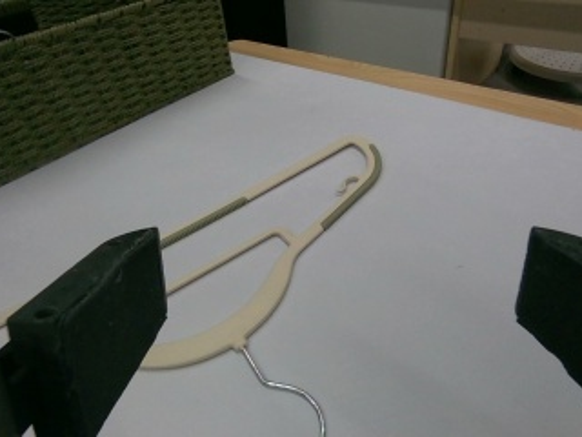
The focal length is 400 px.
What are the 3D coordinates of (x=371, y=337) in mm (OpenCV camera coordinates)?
(48, 70, 231)

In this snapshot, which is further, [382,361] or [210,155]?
[210,155]

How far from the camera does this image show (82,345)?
0.067m

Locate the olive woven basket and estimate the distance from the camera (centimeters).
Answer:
(57, 82), 41.3 centimeters

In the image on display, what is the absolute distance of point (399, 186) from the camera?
0.332 meters

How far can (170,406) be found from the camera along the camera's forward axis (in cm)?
21.6

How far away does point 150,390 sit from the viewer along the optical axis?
0.225m

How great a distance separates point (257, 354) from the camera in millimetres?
233

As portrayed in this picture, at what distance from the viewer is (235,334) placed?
0.243 meters

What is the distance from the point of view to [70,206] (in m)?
0.372

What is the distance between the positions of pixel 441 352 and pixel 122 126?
43.0cm

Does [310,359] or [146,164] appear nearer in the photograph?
[310,359]

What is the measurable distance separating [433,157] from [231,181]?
0.614ft

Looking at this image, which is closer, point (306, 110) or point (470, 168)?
point (470, 168)

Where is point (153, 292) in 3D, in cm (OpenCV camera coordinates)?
(-3.1, 1.7, 9.0)

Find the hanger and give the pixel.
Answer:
[275,274]

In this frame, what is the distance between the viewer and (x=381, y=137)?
0.395 m

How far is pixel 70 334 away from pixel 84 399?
0.040 ft

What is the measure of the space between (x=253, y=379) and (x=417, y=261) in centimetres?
13.3
